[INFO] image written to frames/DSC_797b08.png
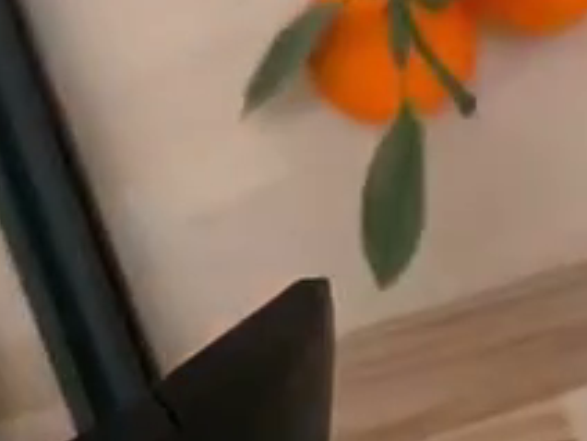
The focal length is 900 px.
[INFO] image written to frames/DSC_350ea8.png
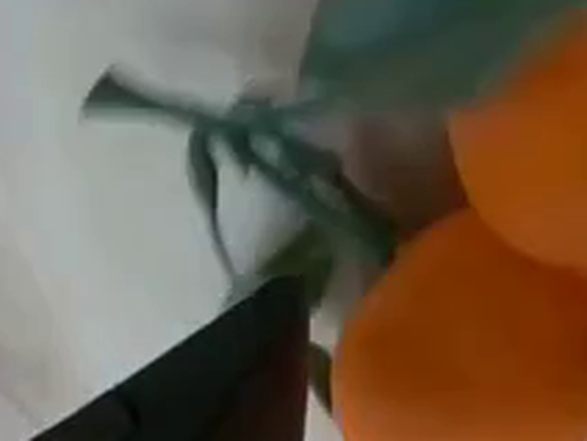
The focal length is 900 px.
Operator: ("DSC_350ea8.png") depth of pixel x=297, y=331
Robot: 96 millimetres
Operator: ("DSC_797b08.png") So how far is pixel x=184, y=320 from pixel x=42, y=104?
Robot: 72 millimetres
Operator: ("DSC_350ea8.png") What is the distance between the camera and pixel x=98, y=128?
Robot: 157 millimetres
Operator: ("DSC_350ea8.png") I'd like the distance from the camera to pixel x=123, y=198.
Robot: 163 millimetres
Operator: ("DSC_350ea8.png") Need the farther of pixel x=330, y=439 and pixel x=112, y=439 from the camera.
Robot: Pixel x=330, y=439
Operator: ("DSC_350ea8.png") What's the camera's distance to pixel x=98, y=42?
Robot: 147 millimetres
